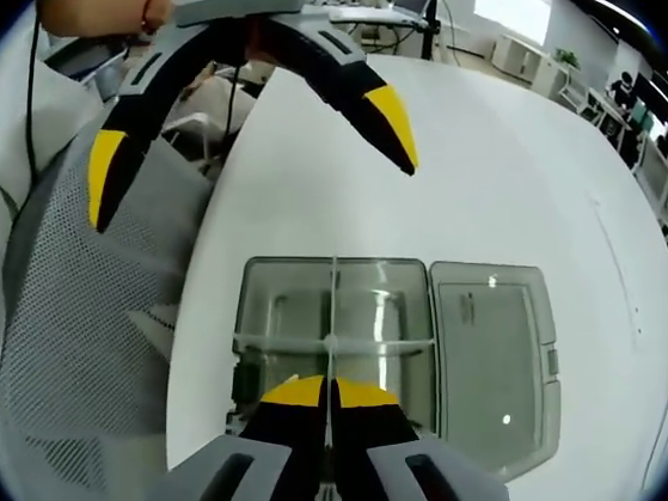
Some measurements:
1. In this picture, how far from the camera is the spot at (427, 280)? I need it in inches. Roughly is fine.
about 6 inches
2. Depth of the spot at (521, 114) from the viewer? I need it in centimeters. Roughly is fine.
about 38 centimeters
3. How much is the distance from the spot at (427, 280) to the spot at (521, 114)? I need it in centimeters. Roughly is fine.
about 52 centimeters
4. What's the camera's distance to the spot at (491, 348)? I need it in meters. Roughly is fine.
about 0.14 meters
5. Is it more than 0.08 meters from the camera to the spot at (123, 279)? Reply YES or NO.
YES
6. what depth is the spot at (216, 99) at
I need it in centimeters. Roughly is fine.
about 77 centimeters
